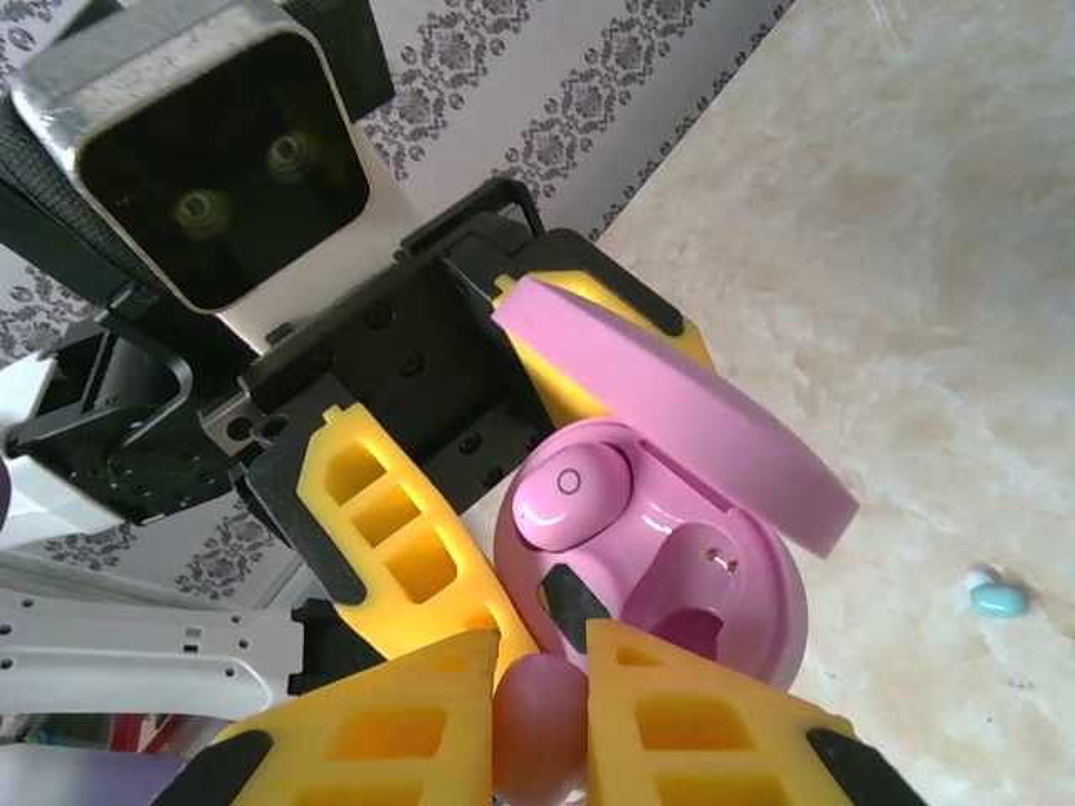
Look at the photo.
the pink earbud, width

1.4 cm

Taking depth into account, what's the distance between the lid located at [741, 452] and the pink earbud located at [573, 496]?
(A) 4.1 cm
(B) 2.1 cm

(A) 4.1 cm

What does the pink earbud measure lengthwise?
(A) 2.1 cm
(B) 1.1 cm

(A) 2.1 cm

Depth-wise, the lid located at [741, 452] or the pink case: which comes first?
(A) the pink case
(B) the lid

(B) the lid

